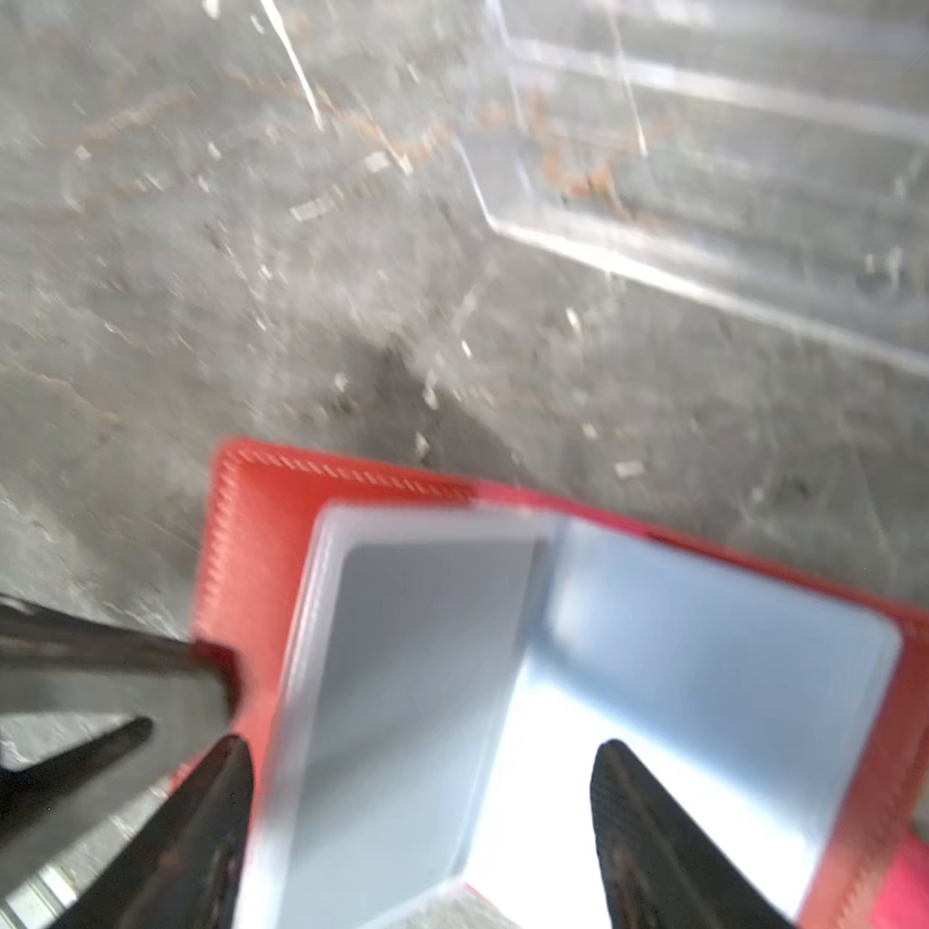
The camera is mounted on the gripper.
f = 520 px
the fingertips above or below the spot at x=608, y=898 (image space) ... above
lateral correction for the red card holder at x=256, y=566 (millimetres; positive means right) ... -36
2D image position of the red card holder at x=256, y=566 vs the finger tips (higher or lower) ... higher
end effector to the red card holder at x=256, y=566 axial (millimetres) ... 34
